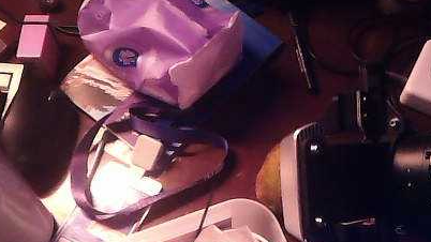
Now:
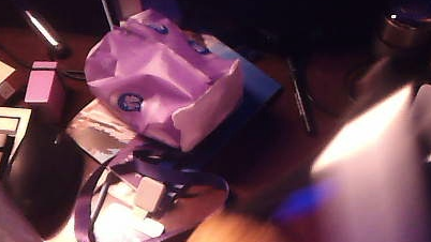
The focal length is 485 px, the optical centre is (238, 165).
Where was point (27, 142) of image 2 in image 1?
[20, 98]
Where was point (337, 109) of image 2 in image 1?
[339, 66]
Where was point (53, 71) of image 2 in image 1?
[45, 24]
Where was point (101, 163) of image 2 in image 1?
[96, 120]
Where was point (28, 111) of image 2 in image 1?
[20, 67]
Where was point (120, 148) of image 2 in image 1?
[116, 105]
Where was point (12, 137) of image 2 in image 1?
[5, 93]
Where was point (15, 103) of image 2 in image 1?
[7, 58]
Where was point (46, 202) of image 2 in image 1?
[41, 160]
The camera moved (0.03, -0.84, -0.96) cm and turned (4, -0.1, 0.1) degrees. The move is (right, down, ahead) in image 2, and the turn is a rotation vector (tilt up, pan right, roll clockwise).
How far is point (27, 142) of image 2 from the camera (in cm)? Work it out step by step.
Match in image 1: (20, 98)
Lens distortion: small
With the camera's turn undone = (20, 98) rotated by (-4, 0.1, -0.1) degrees = (22, 133)
Shift in y = 133 - 142 = -9 px, too small to triangulate
Depth by eye ≈ 46.7 cm
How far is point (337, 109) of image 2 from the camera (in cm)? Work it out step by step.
Match in image 1: (339, 66)
Lens distortion: small
With the camera's turn undone = (339, 66) rotated by (-4, 0.1, -0.1) degrees = (339, 101)
Shift in y = 101 - 109 = -8 px, too small to triangulate
Depth by eye ≈ 55.3 cm
